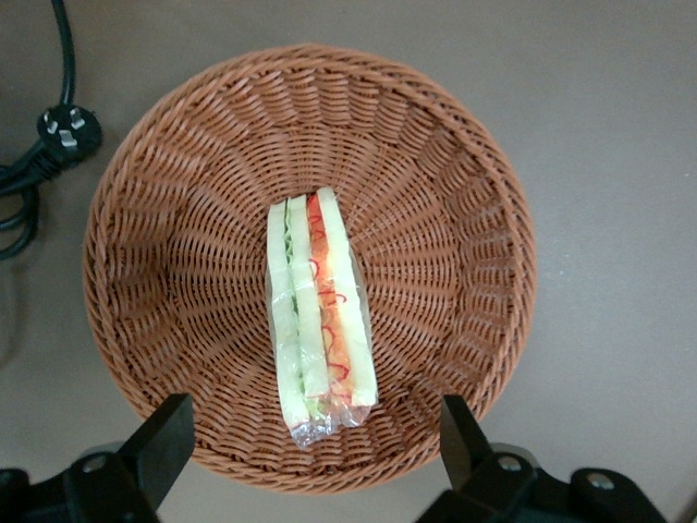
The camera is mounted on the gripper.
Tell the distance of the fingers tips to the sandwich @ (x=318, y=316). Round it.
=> Close to 0.07 metres.
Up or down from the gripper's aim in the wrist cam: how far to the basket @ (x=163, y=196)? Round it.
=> 0.08 metres up in the tool frame.
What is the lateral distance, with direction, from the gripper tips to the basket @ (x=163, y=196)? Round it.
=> 0.12 metres to the left, roughly.
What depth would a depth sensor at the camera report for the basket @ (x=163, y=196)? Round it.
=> Around 0.29 metres.
